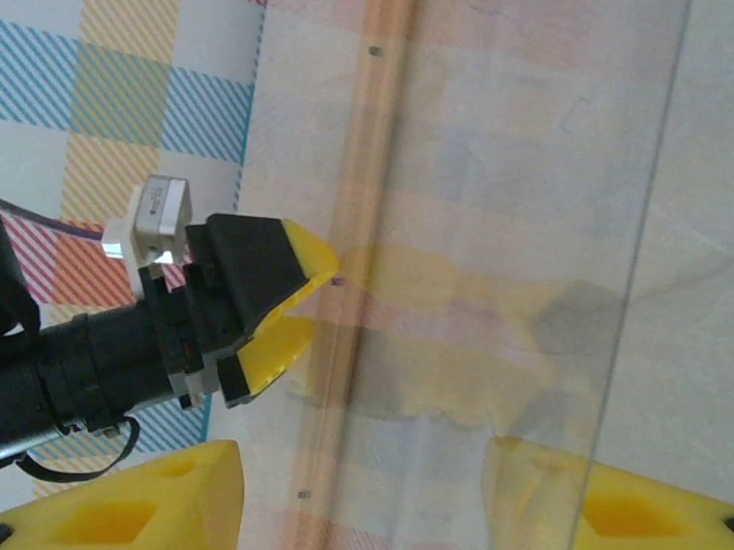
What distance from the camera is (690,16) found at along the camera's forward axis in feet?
0.535

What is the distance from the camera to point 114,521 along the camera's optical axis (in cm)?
7.2

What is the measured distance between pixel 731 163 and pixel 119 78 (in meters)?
0.539

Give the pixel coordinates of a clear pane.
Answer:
[520, 184]

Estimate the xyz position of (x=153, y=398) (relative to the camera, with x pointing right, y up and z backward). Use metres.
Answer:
(-0.110, -0.064, -0.269)

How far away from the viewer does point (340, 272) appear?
0.292 meters

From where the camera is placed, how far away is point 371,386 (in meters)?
0.300

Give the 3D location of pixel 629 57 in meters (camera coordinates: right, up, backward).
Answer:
(0.089, 0.074, -0.179)

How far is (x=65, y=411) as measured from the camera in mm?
250

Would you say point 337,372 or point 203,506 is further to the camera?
point 337,372

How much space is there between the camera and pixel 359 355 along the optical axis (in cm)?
31.0

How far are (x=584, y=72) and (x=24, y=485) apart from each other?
2.142 ft

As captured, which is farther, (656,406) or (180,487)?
(656,406)

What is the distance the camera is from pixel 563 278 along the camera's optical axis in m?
0.196

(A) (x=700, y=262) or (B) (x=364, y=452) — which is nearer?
(A) (x=700, y=262)

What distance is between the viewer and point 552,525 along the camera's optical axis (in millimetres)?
66

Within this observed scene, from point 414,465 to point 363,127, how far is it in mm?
176

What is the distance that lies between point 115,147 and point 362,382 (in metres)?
0.392
